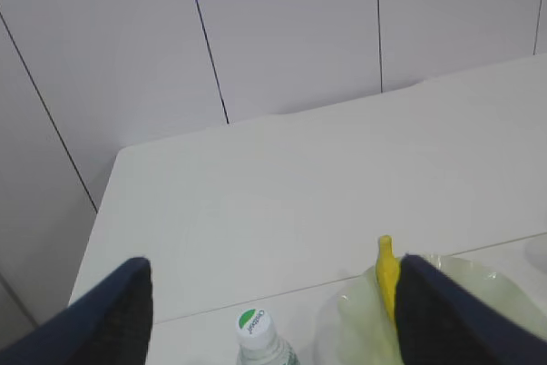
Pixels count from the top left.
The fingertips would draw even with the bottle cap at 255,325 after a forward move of 19.7 cm.
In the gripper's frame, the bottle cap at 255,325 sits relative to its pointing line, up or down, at 17.8 cm down.
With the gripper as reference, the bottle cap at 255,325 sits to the left.
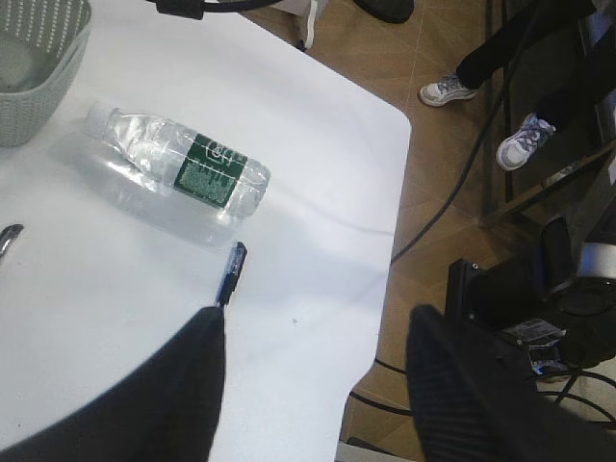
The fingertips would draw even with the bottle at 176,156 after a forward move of 33.9 cm.
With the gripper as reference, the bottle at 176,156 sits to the left.
